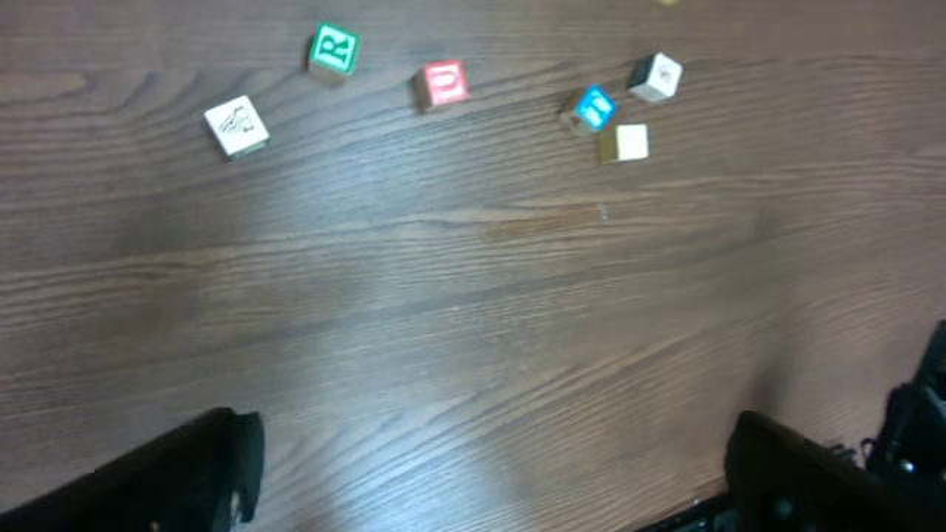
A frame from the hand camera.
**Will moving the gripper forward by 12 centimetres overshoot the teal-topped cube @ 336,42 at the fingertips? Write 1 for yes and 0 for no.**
0

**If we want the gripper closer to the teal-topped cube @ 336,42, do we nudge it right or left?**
left

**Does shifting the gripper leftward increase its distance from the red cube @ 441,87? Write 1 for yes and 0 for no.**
0

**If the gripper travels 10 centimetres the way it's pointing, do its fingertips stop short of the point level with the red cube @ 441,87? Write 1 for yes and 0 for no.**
1

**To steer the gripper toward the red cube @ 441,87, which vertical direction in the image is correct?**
up

